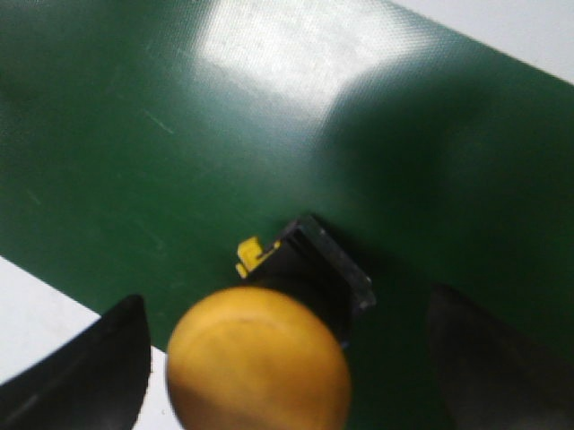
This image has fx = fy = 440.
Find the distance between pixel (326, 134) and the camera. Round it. 6 in
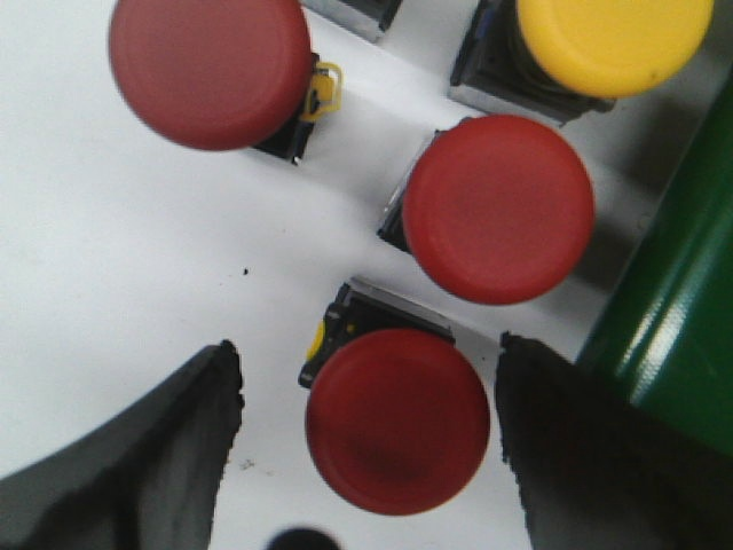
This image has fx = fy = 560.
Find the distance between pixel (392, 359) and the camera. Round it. 4 in
